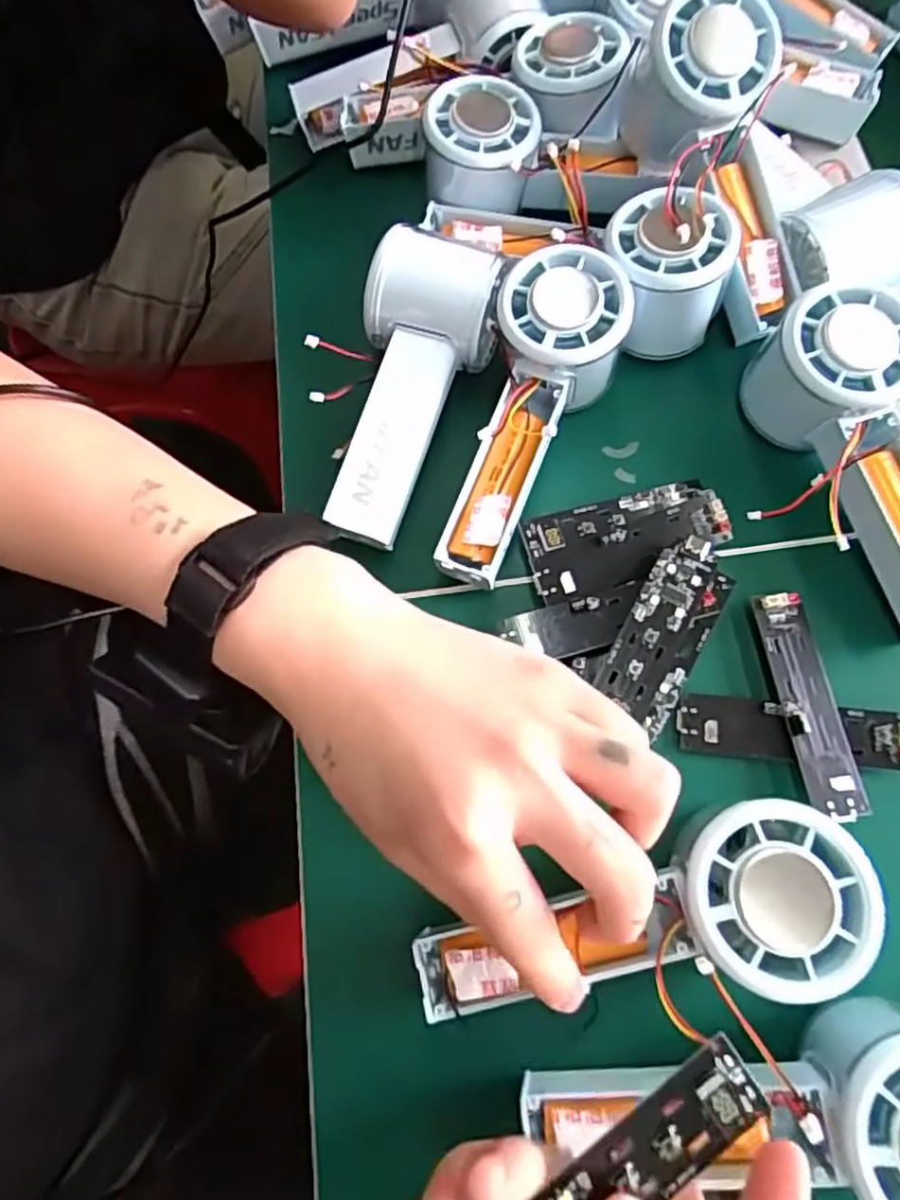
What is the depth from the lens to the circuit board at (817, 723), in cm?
29.7
